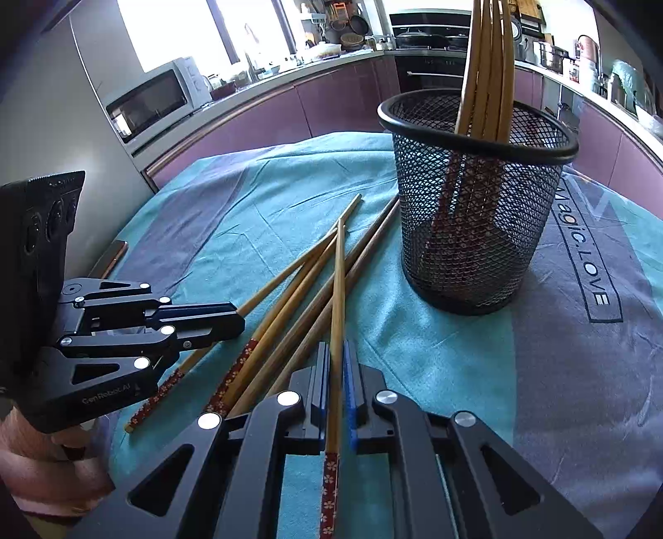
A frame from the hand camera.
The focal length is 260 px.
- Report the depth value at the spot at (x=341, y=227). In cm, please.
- About 18.0 centimetres from the camera.
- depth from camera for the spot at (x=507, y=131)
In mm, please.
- Maybe 82 millimetres.
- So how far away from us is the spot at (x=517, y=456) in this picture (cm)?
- Estimated at 4.4 centimetres.
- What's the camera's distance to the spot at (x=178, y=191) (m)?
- 0.324 metres or so.
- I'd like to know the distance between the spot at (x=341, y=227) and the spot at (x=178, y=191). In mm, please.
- Around 305 millimetres.
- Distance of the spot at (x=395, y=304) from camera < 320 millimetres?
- yes
